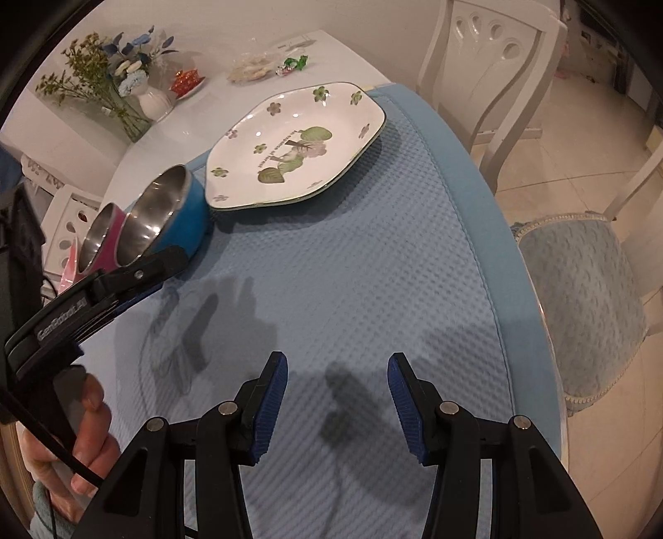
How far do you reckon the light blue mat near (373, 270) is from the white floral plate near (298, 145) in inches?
Approximately 6.4 inches.
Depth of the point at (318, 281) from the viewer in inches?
Approximately 7.2 inches.
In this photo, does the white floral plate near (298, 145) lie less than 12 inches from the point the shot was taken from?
Yes.
